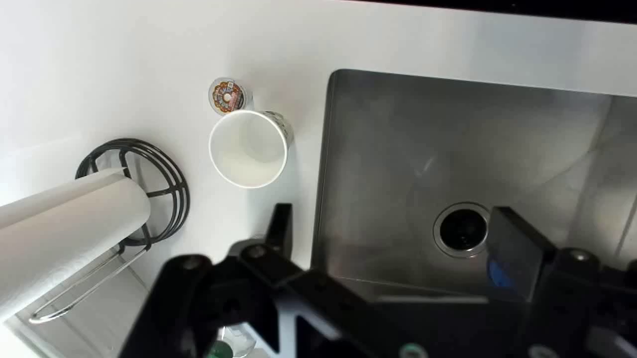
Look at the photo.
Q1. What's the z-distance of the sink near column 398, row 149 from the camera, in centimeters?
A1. 67.0 cm.

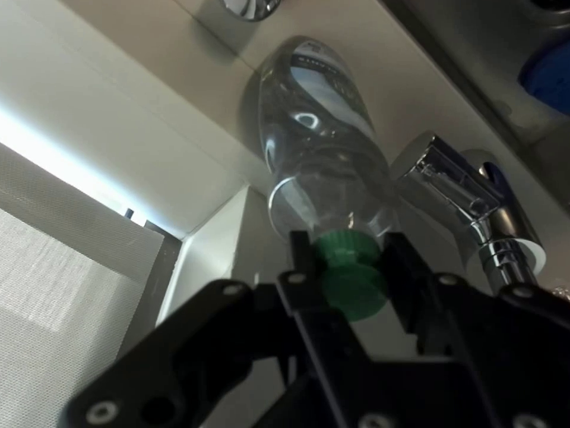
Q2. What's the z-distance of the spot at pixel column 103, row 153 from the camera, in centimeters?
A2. 29.2 cm.

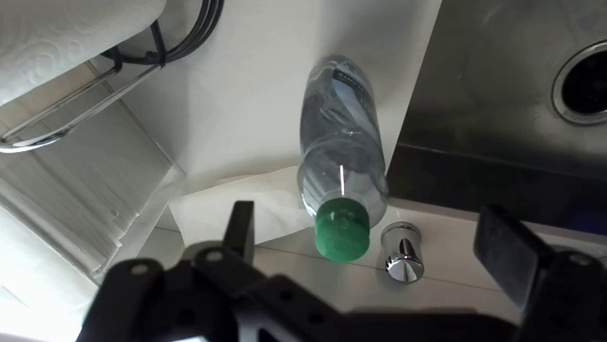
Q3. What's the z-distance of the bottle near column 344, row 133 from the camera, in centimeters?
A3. 26.9 cm.

